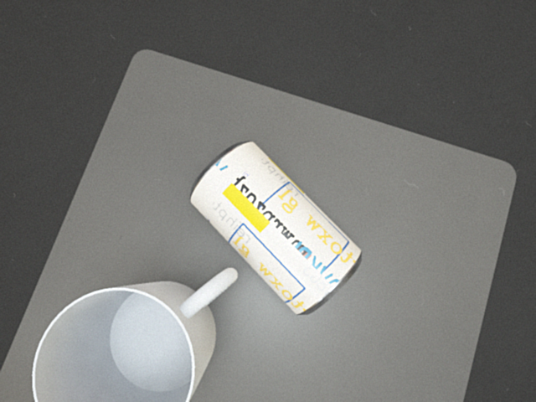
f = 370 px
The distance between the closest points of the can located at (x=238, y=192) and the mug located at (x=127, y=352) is 1.1 centimeters.
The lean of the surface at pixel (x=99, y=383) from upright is 1°.
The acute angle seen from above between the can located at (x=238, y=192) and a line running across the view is 46°.
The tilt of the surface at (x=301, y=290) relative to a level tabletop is 34°.
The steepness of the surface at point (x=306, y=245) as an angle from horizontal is 7°.
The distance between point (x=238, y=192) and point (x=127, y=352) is 16.1 centimeters.
